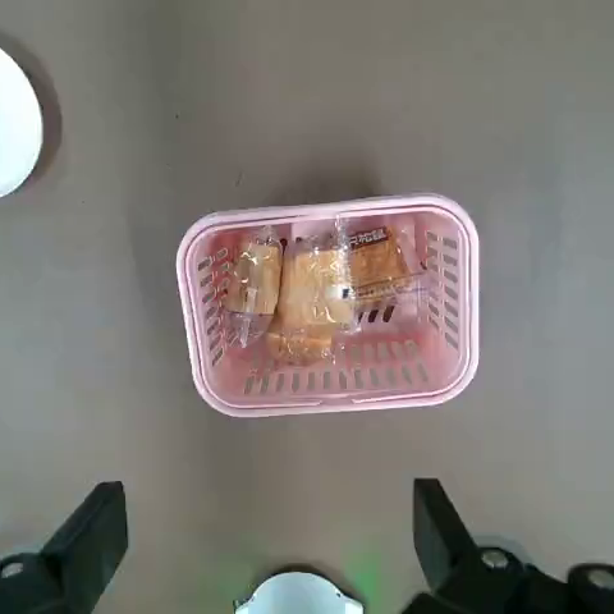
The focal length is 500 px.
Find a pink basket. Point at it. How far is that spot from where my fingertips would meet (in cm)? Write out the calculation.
Where the fingertips would meet: at (273, 482), depth ≈ 15.6 cm
Pink basket: at (406, 361), depth ≈ 53.1 cm
Ahead = object depth - fingertip depth = 53.1 - 15.6 = 37.5 cm
Right of the fingertips ≈ 12.1 cm
Down from the fingertips ≈ 0.1 cm
Straight-line distance = √(ahead² + right² + down²) = √(37.5² + 12.1² + 0.1²) = 39.4 cm
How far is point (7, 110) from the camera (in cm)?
57.4
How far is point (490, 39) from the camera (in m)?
0.53
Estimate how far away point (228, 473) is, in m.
0.68
